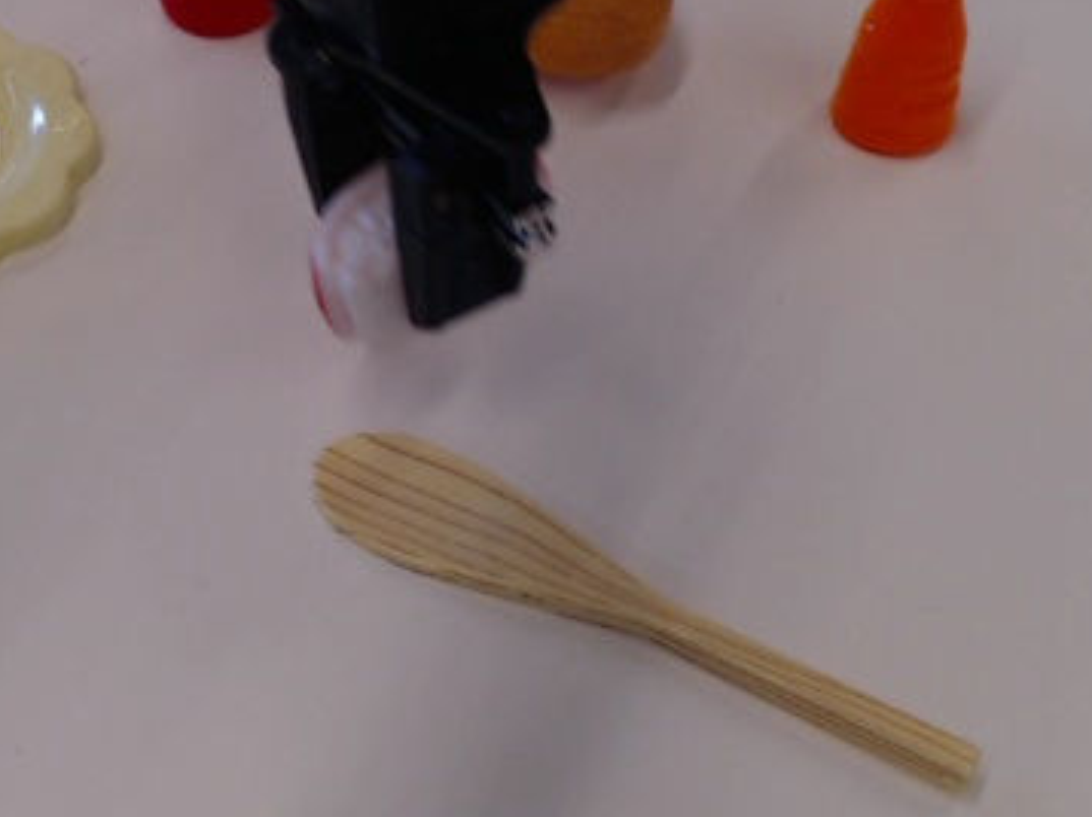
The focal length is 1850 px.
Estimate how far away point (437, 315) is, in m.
0.401
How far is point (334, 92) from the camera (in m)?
0.416
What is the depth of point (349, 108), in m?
0.420
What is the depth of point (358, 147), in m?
0.429
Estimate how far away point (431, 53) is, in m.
0.374
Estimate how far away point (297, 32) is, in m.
0.410
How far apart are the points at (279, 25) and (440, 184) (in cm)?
6.5
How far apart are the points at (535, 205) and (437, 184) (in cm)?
2.1
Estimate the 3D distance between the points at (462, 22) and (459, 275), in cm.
5.8
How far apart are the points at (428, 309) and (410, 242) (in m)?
0.019
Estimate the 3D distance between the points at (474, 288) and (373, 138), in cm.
4.6
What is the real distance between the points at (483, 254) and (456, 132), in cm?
4.1
